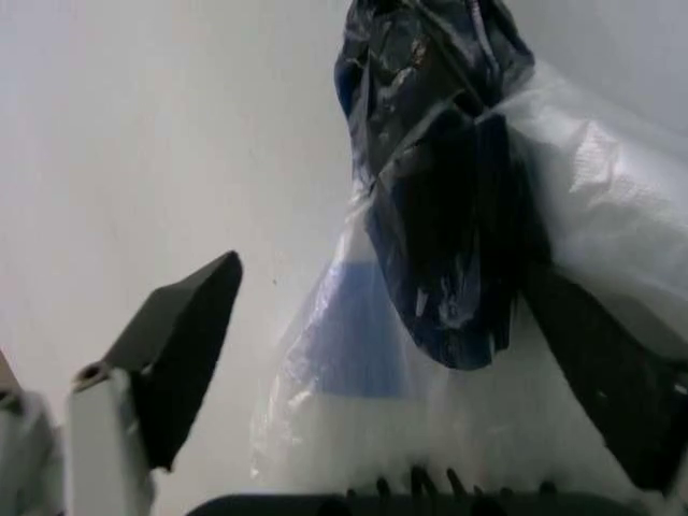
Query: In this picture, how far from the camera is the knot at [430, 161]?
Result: 104 mm
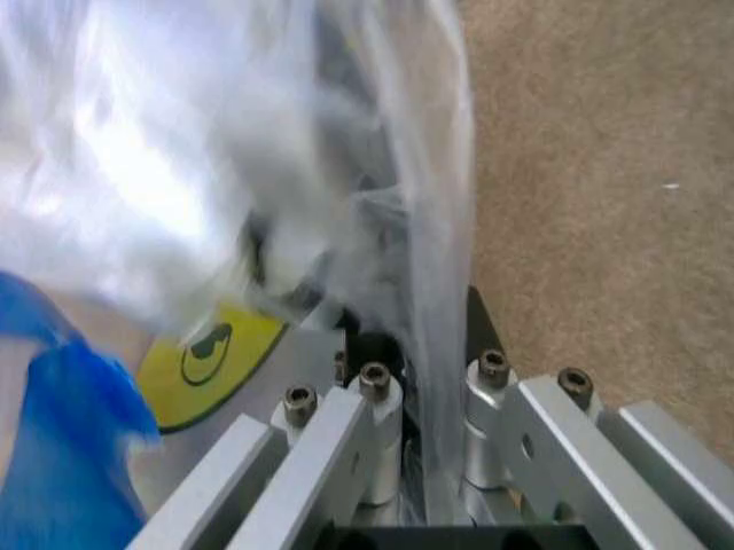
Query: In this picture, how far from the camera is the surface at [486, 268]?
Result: 352 mm
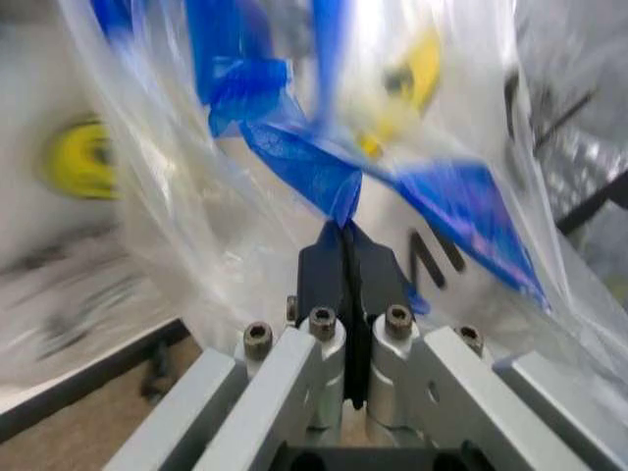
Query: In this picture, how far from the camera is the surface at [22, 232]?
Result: 215 mm
